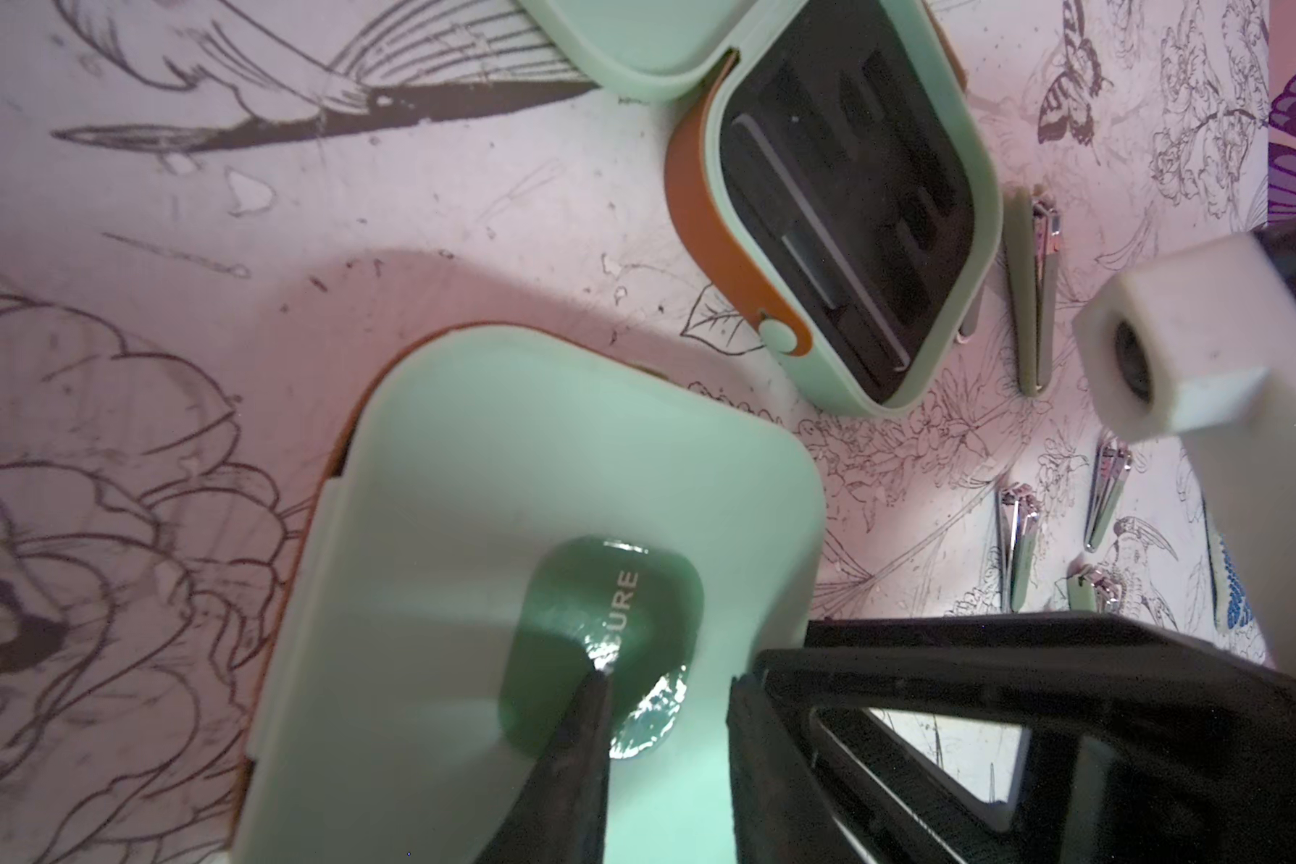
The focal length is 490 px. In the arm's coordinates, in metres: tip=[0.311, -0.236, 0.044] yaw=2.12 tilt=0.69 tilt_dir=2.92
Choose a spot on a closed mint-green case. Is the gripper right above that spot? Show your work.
Closed mint-green case: at (528, 488)
Spot straight below the gripper: (654, 685)
Offset right in the image: about -0.026 m
Offset up in the image: about 0.040 m
Image right, in the arm's axes = (cos(yaw), sin(yaw)) = (cos(2.12), sin(2.12)) = (-0.522, 0.853)
Image up, in the arm's axes = (-sin(yaw), cos(yaw)) = (-0.853, -0.522)
Move = offset right * image right + offset up * image up = -0.026 * (-0.522, 0.853) + 0.040 * (-0.853, -0.522) = (-0.021, -0.043) m
Goal = tip + move = (0.311, -0.236) + (-0.021, -0.043) = (0.290, -0.279) m
Distance to move = sqrt((-0.021)^2 + (-0.043)^2) = 0.048 m
Lined up (within 0.02 m)? 0.048 >= 0.02, so no
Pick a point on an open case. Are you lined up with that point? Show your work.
Open case: at (844, 211)
Spot straight below the gripper: (654, 685)
Offset right in the image: about 0.068 m
Offset up in the image: about 0.110 m
Image right, in the arm's axes = (cos(yaw), sin(yaw)) = (cos(2.12), sin(2.12)) = (-0.522, 0.853)
Image up, in the arm's axes = (-sin(yaw), cos(yaw)) = (-0.853, -0.522)
Move = offset right * image right + offset up * image up = 0.068 * (-0.522, 0.853) + 0.110 * (-0.853, -0.522) = (-0.129, 0.001) m
Goal = tip + move = (0.311, -0.236) + (-0.129, 0.001) = (0.182, -0.235) m
Distance to move = sqrt((-0.129)^2 + 0.001^2) = 0.129 m
Lined up (within 0.02 m)? 0.129 >= 0.02, so no
